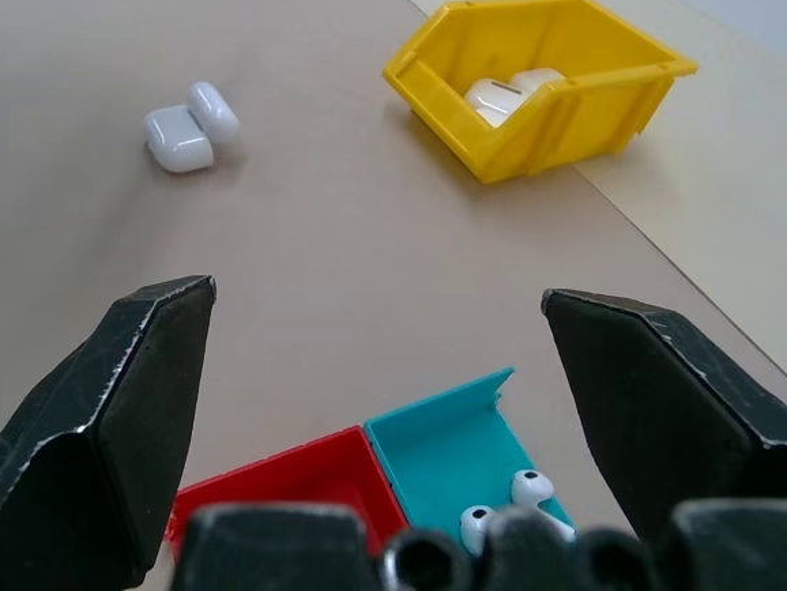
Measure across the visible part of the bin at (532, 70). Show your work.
Real size ≈ 15.4 cm
Opposite edges: (457, 2), (620, 151)
Size in pixels = √((620 − 457)² + (151 − 2)²) = 221 px
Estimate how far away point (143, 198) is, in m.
0.295
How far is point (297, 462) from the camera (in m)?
0.174
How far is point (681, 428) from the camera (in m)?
0.065
